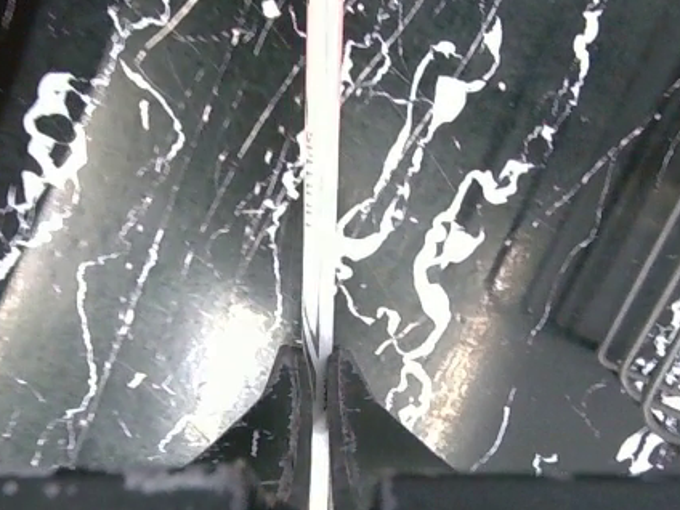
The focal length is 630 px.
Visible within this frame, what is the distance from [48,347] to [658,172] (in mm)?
278

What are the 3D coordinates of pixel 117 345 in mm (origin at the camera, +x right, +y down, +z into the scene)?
(-97, 40, 270)

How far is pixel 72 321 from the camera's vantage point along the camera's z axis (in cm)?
26.6

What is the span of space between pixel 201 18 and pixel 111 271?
10.9 cm

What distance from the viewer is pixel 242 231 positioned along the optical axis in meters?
0.27

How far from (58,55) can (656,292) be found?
0.28m

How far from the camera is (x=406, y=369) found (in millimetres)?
287

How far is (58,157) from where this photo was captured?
0.25 m

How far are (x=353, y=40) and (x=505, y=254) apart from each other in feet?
0.37

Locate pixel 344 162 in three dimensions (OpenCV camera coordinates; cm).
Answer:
(0.2, -3.8, 26.5)

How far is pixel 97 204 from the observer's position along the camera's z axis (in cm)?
25.7

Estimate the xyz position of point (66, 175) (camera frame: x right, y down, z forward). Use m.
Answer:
(-0.111, -0.032, 0.254)

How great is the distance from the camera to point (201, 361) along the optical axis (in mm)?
276

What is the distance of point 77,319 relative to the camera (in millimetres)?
266

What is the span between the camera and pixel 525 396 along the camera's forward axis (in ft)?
0.97

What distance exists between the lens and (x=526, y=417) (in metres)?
0.30

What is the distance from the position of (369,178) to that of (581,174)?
0.09 m

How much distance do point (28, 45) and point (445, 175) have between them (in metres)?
0.17
